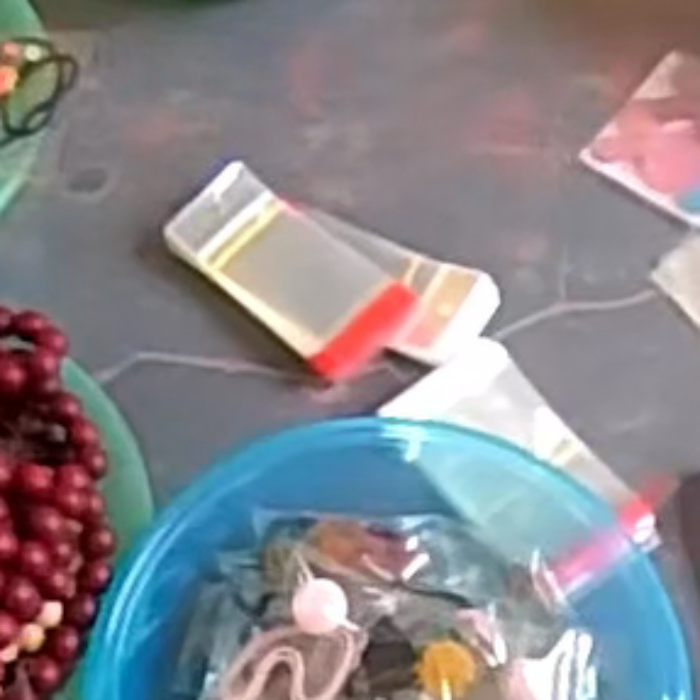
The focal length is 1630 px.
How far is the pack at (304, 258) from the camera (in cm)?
76.8
